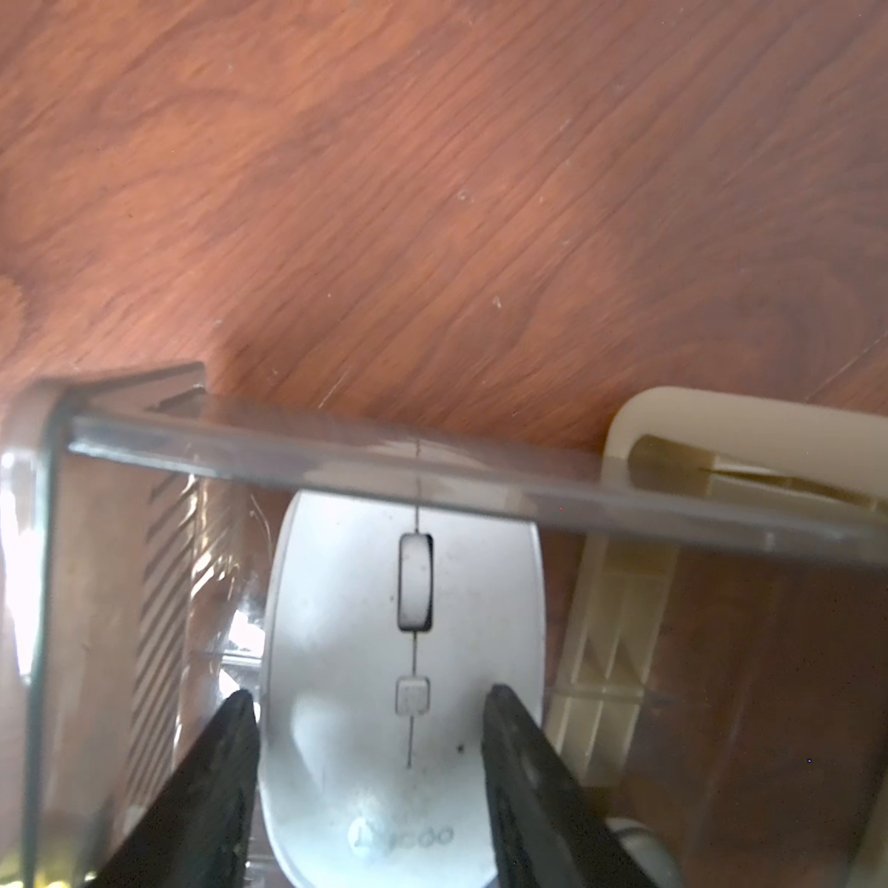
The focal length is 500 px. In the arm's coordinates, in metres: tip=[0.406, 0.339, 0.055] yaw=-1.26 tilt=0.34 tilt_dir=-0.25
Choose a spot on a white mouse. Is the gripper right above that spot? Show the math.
White mouse: at (402, 653)
Where the gripper would land: (383, 724)
Error right in the picture ≈ 0.004 m
Error up in the picture ≈ 0.016 m
Picture right, in the arm's axes = (cos(yaw), sin(yaw)) = (cos(-1.26), sin(-1.26)) = (0.306, -0.952)
Picture up, in the arm's axes = (-sin(yaw), cos(yaw)) = (0.952, 0.306)
Move = error right * picture right + error up * picture up = 0.004 * (0.306, -0.952) + 0.016 * (0.952, 0.306) = (0.016, 0.001) m
Target = tip + move = (0.406, 0.339) + (0.016, 0.001) = (0.422, 0.340) m
Distance to move = sqrt(0.016^2 + 0.001^2) = 0.016 m
Lined up (within 0.02 m)? 0.016 < 0.02, so yes
